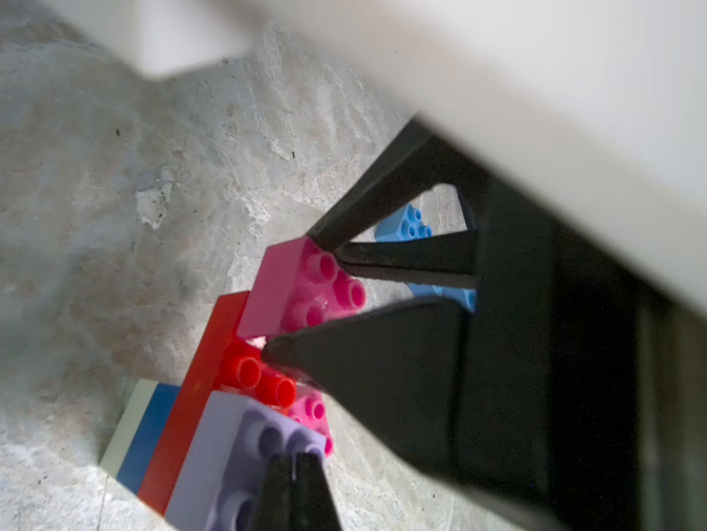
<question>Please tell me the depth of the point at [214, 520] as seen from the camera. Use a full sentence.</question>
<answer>Relative to the camera, the point at [214, 520] sits at a depth of 8.6 centimetres.</answer>
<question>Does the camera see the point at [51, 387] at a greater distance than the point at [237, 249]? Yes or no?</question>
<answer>no</answer>
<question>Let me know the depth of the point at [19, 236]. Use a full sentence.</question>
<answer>The camera depth at the point at [19, 236] is 11.9 centimetres.</answer>
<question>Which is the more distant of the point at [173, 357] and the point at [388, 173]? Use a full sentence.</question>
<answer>Looking at the point at [173, 357] and the point at [388, 173], the one further back is the point at [173, 357].</answer>
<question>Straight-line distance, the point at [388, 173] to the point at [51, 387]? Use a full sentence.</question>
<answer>The 3D distance between the point at [388, 173] and the point at [51, 387] comes to 13.2 centimetres.</answer>
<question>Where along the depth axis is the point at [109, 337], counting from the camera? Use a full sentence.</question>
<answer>Along the camera's viewing axis, the point at [109, 337] is 13.8 centimetres out.</answer>
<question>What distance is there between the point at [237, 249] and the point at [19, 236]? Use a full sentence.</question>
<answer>Measured point to point, the point at [237, 249] and the point at [19, 236] are 9.1 centimetres apart.</answer>
